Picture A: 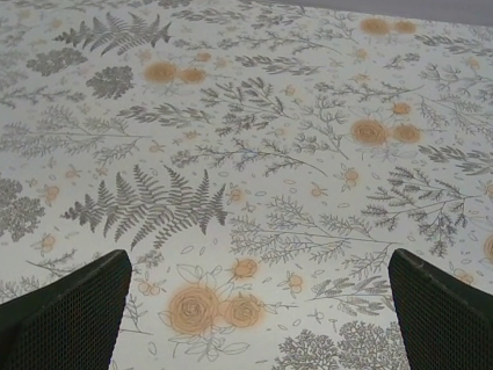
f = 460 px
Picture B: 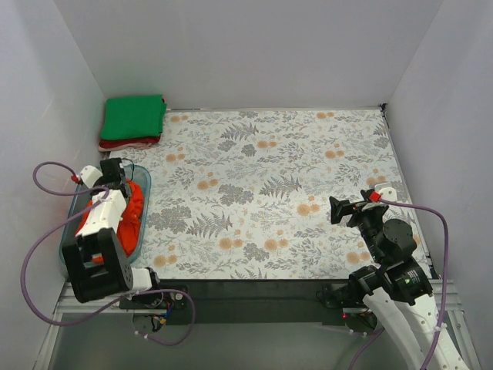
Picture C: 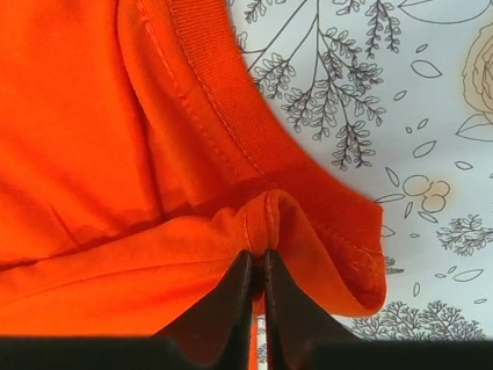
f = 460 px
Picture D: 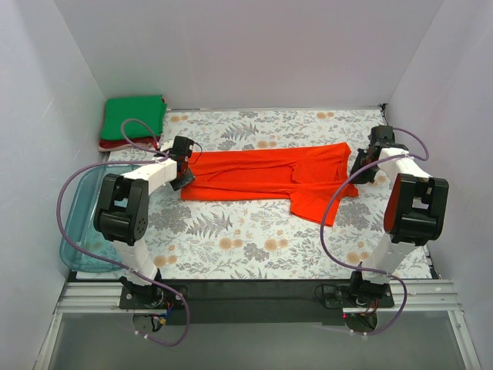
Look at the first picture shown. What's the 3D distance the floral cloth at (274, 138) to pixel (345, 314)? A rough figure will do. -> ~21 centimetres
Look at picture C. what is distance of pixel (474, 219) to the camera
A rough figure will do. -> ~16 centimetres
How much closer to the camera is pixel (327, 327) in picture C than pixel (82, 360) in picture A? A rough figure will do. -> 3 centimetres
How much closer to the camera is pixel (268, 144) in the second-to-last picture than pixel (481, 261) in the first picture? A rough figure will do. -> 22 centimetres
